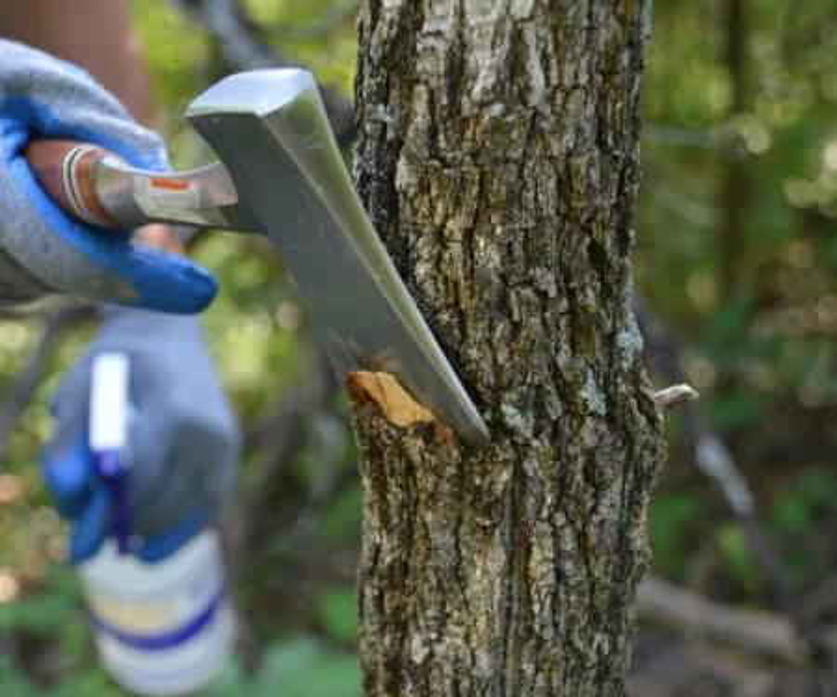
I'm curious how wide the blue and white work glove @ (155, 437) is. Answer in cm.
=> Best guess: 11.0 cm.
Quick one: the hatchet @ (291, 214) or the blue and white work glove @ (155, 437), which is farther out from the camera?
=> The blue and white work glove.
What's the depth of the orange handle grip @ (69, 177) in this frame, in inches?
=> 16.0 in from the camera.
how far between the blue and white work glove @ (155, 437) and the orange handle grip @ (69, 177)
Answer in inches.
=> approx 12.2 in
